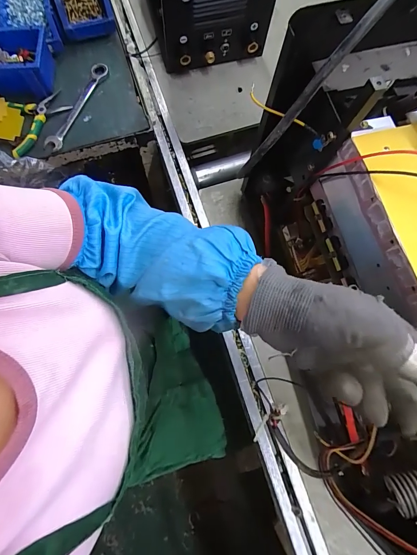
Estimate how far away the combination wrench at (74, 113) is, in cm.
58.3
